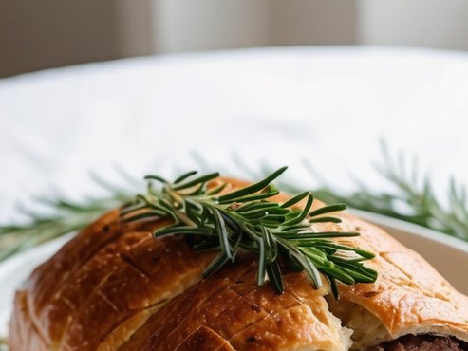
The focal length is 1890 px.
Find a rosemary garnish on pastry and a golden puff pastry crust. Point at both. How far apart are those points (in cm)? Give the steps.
Rosemary garnish on pastry: pixel (253, 227), depth ≈ 68.7 cm
Golden puff pastry crust: pixel (213, 345), depth ≈ 65.4 cm
Difference across the image ≈ 4.5 cm
Depth difference = 68.7 - 65.4 = 3.3 cm
Straight-line distance = sqrt(difference across the image^2 + depth difference^2) = sqrt(4.5^2 + 3.3^2) = 5.6 cm
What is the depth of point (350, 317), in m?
0.680
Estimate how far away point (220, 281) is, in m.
0.682
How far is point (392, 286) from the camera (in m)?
0.676
